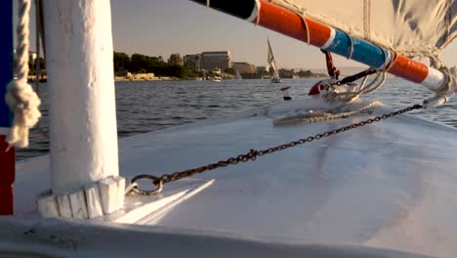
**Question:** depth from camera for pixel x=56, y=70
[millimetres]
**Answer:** The camera is 2195 millimetres from pixel x=56, y=70.

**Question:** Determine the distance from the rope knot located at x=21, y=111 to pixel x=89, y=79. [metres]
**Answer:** About 0.239 metres.

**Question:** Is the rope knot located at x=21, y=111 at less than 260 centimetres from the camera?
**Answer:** Yes.

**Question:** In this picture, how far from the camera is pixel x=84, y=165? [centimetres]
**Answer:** Somewhere near 222.7 centimetres.

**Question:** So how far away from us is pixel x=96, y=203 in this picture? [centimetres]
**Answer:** Maybe 225.0 centimetres.

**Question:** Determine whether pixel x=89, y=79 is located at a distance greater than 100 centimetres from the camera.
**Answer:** Yes.

